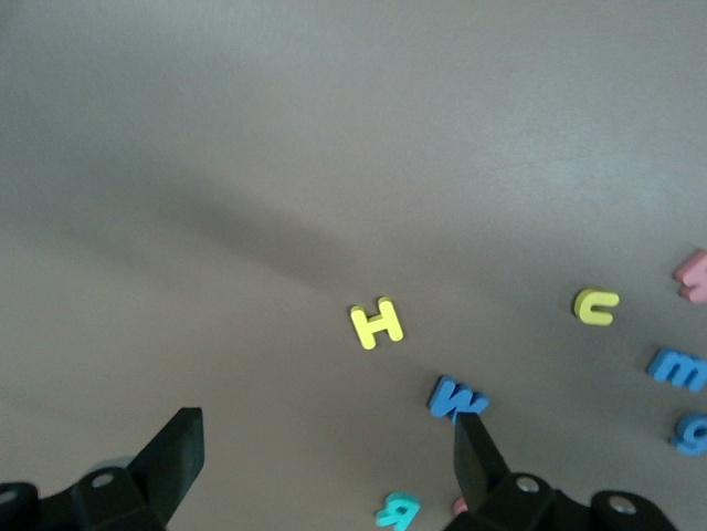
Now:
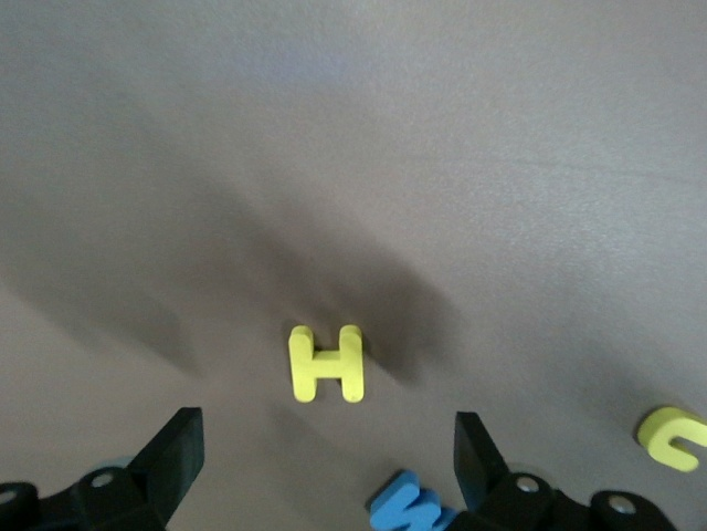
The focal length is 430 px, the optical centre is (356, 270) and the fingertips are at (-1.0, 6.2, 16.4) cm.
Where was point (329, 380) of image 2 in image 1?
[380, 332]
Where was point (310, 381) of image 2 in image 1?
[370, 335]
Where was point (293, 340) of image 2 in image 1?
[354, 314]
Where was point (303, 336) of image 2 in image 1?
[359, 311]
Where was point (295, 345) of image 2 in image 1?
[356, 317]
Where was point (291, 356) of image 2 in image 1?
[355, 324]
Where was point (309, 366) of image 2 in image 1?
[367, 326]
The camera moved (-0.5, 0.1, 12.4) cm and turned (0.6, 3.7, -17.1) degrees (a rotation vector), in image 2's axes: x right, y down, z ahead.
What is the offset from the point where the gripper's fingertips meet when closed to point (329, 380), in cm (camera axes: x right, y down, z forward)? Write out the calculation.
In image 1: (380, 332)
Lens distortion: small
With the camera's turn undone = (380, 332) rotated by (-0.6, -3.7, 17.1) degrees = (333, 337)
Parallax in y = 337 - 380 = -43 px
Pixels from centre = 337 - 270 = 67 px
Depth = (focal length * move down - pixels from centre * move ahead) / parallax = (430 * 0.1 - 67 * 12.4) / (-43) = (43 - 830.8) / (-43) = -787.8 / (-43) = 18.3 cm
Right of the camera = (x - centre x) * depth / focal length = (329 - 356) * 18.3 / 430 = -1.1 cm
Down from the camera = (y - centre y) * depth / focal length = (380 - 270) * 18.3 / 430 = 4.7 cm
From the fingertips = (right, down, depth) - fingertips = (-1.1, 4.7, 18.3) - (-1.0, 6.2, 16.4) = (-0.1, -1.5, 1.9) cm
Would the fingertips close on that exact spot? no
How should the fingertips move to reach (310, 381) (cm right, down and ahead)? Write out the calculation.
In image 1: (370, 335)
Lens distortion: small
With the camera's turn undone = (370, 335) rotated by (-0.6, -3.7, 17.1) degrees = (322, 337)
Parallax in y = 337 - 381 = -44 px
Pixels from centre = 337 - 270 = 67 px
Depth = (focal length * move down - pixels from centre * move ahead) / parallax = (430 * 0.1 - 67 * 12.4) / (-44) = (43 - 830.8) / (-44) = -787.8 / (-44) = 17.9 cm
Right of the camera = (x - centre x) * depth / focal length = (310 - 356) * 17.9 / 430 = -1.9 cm
Down from the camera = (y - centre y) * depth / focal length = (381 - 270) * 17.9 / 430 = 4.6 cm
From the fingertips = (right, down, depth) - fingertips = (-1.9, 4.6, 17.9) - (-1.0, 6.2, 16.4) = (-0.9, -1.6, 1.5) cm
Would the fingertips close on that exact spot? no
